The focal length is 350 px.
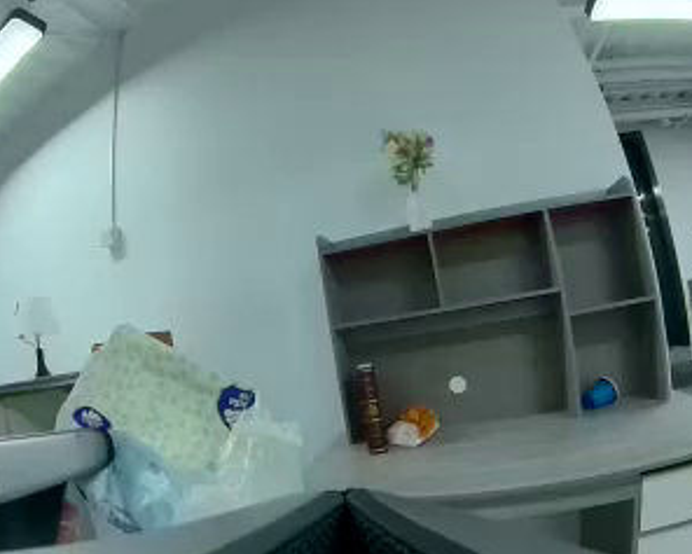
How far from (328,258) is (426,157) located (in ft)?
1.31

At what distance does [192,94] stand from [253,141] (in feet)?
1.51

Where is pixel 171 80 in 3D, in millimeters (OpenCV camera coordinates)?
(-811, -943, 1500)

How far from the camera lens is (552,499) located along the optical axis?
0.49 meters

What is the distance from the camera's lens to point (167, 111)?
147.6 centimetres

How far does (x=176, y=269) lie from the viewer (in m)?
1.33

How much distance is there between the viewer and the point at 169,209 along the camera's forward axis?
1.38 meters

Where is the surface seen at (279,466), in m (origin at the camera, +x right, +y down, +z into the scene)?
(-0.034, 0.094, 0.159)

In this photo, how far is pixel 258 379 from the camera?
3.837 ft

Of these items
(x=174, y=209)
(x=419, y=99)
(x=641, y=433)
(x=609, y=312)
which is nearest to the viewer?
(x=641, y=433)

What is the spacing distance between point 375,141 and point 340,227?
1.031ft

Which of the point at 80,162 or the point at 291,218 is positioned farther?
the point at 80,162

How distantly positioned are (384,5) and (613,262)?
1.23 meters

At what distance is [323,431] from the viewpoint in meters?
1.08

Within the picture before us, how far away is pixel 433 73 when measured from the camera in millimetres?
1130

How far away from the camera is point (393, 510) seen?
0.279 feet

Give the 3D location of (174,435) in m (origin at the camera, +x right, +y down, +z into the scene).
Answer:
(-0.093, 0.083, 0.165)

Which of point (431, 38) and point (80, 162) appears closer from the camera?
point (431, 38)

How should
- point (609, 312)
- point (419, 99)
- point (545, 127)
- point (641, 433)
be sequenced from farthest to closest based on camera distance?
point (419, 99), point (545, 127), point (609, 312), point (641, 433)

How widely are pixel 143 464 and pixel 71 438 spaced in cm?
4.3

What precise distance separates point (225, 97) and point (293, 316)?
96.7cm

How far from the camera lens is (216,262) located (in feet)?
4.19

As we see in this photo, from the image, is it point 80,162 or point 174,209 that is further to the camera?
point 80,162
